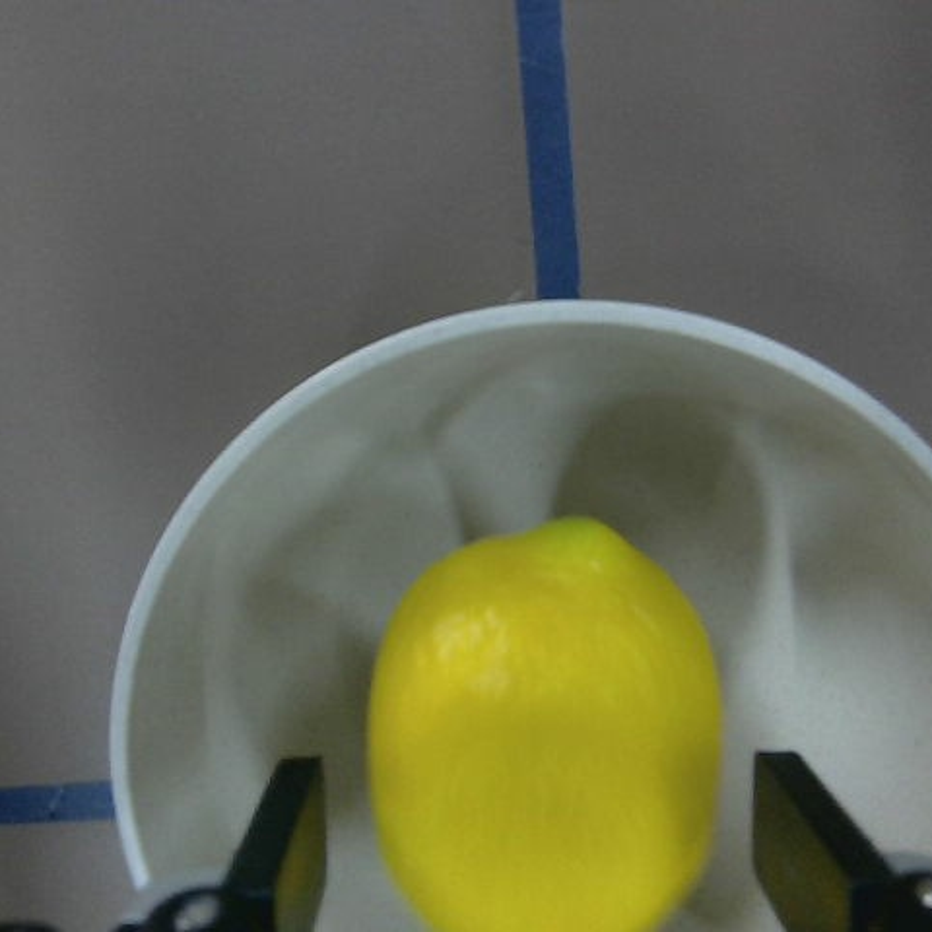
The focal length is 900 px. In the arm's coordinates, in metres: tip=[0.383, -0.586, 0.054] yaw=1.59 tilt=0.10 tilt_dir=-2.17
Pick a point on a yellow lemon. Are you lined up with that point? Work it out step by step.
Yellow lemon: pixel (548, 709)
Going straight down, the gripper lands at: (534, 791)
Error right in the image ≈ 0.003 m
Error up in the image ≈ 0.017 m
Image right, in the arm's axes = (cos(yaw), sin(yaw)) = (cos(1.59), sin(1.59)) = (-0.019, 1.000)
Image up, in the arm's axes = (-sin(yaw), cos(yaw)) = (-1.000, -0.019)
Move = error right × image right + error up × image up = 0.003 × (-0.019, 1.000) + 0.017 × (-1.000, -0.019) = (-0.017, 0.003) m
Goal = tip + move = (0.383, -0.586) + (-0.017, 0.003) = (0.366, -0.583) m
Length of the move = √((-0.017)² + 0.003²) = 0.017 m
Lined up (within 0.02 m)? 0.017 < 0.02, so yes
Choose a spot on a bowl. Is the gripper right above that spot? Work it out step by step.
Bowl: pixel (849, 581)
Going straight down, the gripper lands at: (534, 791)
Error right in the image ≈ 0.069 m
Error up in the image ≈ 0.029 m
Image right, in the arm's axes = (cos(yaw), sin(yaw)) = (cos(1.59), sin(1.59)) = (-0.019, 1.000)
Image up, in the arm's axes = (-sin(yaw), cos(yaw)) = (-1.000, -0.019)
Move = error right × image right + error up × image up = 0.069 × (-0.019, 1.000) + 0.029 × (-1.000, -0.019) = (-0.030, 0.068) m
Goal = tip + move = (0.383, -0.586) + (-0.030, 0.068) = (0.353, -0.518) m
Length of the move = √((-0.030)² + 0.068²) = 0.074 m
Lined up (within 0.02 m)? 0.074 ≥ 0.02, so no
